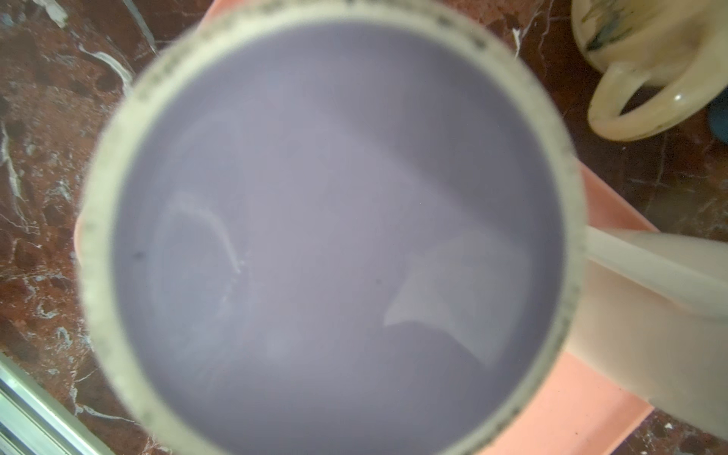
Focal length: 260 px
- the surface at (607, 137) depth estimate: 13.1 cm
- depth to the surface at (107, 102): 19.3 cm
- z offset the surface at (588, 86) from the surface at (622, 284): 5.3 cm
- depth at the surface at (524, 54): 17.2 cm
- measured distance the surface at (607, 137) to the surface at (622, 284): 6.9 cm
